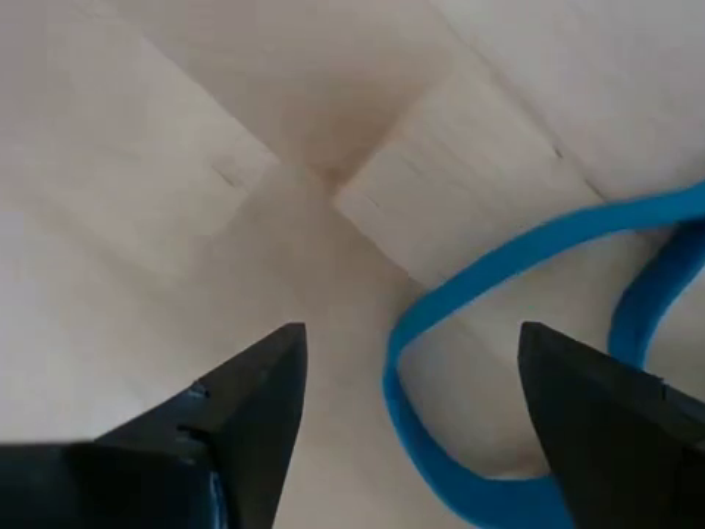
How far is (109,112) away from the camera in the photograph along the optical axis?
0.389ft

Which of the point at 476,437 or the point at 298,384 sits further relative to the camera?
the point at 476,437

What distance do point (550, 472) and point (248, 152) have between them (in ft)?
0.38

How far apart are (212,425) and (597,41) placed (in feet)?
0.35

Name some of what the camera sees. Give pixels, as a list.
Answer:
- blue rubber band (494, 272)

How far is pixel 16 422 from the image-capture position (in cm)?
14.9

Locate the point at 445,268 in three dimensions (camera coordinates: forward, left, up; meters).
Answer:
(0.119, -0.023, -0.001)

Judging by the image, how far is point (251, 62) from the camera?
111 mm

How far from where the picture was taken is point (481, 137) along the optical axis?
0.359 feet

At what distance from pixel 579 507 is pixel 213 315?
97mm

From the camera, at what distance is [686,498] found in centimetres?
6.1

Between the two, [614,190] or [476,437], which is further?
[476,437]

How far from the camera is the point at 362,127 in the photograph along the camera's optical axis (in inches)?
4.42

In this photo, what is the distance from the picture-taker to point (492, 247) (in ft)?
0.38

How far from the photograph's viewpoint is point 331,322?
5.01 inches

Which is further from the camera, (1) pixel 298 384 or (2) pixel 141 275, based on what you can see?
(2) pixel 141 275

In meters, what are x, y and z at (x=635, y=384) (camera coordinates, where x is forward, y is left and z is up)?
(0.073, -0.045, -0.019)

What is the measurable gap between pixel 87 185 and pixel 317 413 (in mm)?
86
